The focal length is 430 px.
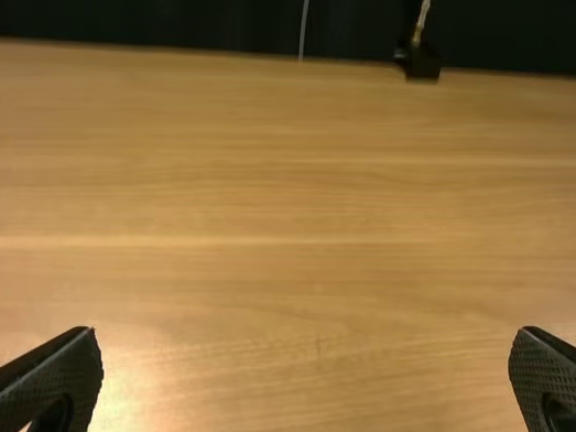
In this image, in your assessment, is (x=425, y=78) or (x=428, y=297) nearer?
(x=428, y=297)

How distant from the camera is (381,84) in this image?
55.5cm

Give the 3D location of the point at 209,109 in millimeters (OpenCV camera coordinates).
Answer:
(-82, -112, 454)

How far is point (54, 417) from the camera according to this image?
0.225ft

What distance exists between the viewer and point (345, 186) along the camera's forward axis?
373mm

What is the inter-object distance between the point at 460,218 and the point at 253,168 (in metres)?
0.181

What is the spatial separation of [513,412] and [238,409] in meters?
0.147

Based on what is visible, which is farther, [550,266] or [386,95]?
[386,95]

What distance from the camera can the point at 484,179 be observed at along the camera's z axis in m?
0.406

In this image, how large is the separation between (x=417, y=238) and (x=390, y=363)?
11.5 cm

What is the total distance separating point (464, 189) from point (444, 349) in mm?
182

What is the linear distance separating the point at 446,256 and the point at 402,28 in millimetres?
446

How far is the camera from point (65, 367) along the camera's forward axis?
0.237 ft

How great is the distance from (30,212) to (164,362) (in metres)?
0.163

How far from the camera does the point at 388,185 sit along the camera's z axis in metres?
0.380

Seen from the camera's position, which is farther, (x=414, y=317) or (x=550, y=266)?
(x=550, y=266)

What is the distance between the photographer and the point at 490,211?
1.205 feet

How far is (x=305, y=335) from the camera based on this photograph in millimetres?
255

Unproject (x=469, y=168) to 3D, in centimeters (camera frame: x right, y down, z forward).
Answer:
(17.9, -4.7, 41.7)

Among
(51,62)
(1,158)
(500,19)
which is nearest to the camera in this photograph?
(1,158)

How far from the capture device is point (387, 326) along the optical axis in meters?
0.264

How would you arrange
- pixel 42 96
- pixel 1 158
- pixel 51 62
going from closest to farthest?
1. pixel 1 158
2. pixel 42 96
3. pixel 51 62

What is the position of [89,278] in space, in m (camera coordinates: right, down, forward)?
(-0.123, 0.039, 0.271)
